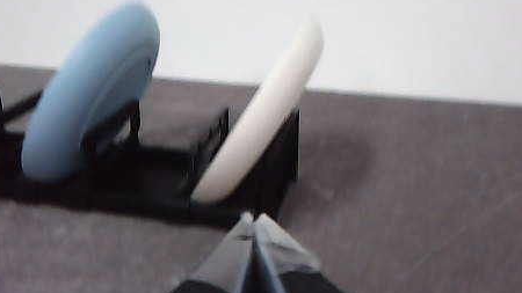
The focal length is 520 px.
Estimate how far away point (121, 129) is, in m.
0.550
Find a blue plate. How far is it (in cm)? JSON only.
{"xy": [104, 74], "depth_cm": 43.1}
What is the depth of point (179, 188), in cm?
49.6
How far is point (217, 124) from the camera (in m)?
0.511
